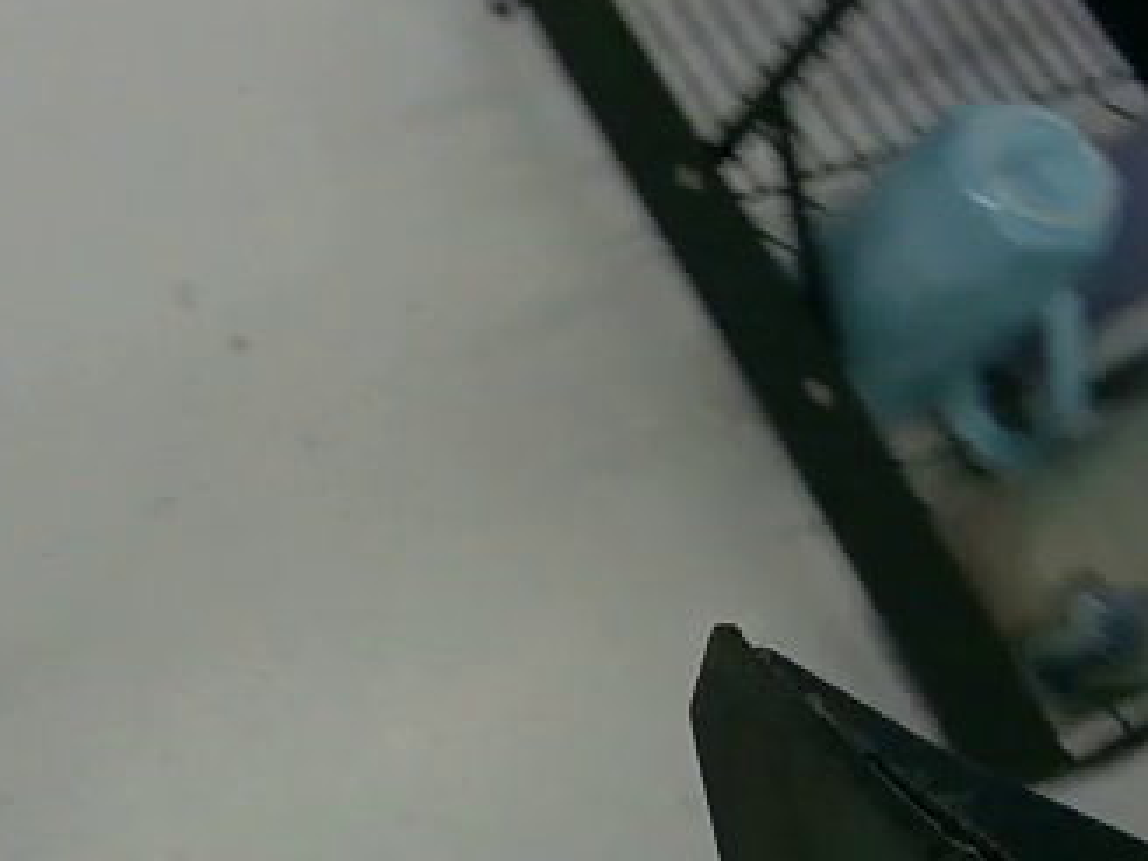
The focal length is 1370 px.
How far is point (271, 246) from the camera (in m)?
0.52
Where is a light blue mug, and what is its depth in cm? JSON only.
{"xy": [960, 260], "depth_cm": 45.3}
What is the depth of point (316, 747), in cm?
45.9
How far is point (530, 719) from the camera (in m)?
0.48
